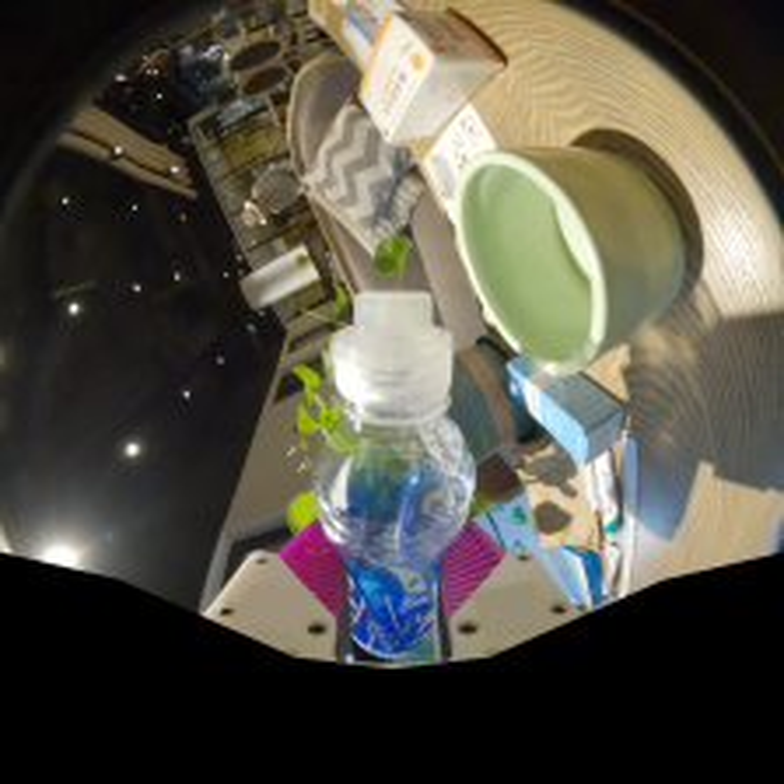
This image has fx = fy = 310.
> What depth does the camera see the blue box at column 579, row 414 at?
18.6 centimetres
